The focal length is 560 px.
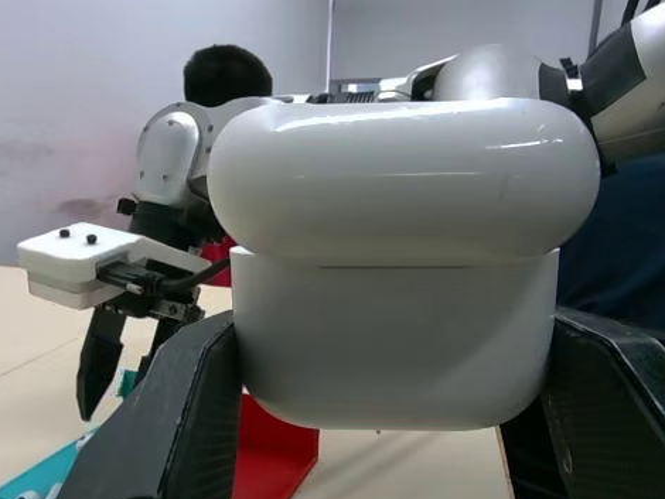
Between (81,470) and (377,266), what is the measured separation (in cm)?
4.7

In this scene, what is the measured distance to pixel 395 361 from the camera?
0.09 meters

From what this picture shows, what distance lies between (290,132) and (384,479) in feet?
0.93

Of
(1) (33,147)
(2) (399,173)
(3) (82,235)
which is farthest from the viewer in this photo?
(1) (33,147)

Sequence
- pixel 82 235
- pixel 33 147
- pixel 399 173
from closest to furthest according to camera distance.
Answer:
pixel 399 173 → pixel 82 235 → pixel 33 147

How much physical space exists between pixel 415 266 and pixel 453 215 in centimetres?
1.2

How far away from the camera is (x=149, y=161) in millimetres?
333

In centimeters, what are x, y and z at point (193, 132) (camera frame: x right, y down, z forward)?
(-8.2, -6.9, 33.0)

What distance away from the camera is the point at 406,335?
3.36 inches

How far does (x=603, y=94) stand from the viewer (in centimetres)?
28.0

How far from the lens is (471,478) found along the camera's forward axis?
31.9cm

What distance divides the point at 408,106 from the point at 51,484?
11.33 inches

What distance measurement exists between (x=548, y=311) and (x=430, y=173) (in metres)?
0.03

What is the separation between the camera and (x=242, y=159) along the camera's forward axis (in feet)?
0.25

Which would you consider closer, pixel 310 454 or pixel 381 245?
pixel 381 245

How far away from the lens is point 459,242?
0.249ft

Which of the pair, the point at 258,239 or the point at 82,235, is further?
the point at 82,235

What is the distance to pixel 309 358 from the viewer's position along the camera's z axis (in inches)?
3.42

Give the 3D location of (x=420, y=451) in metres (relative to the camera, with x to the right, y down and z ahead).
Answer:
(0.056, 0.129, 0.345)

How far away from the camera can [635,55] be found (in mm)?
268

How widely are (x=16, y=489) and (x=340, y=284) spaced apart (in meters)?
0.27

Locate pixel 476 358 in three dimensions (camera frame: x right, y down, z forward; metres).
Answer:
(0.022, 0.017, 0.085)

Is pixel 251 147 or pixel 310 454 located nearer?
pixel 251 147
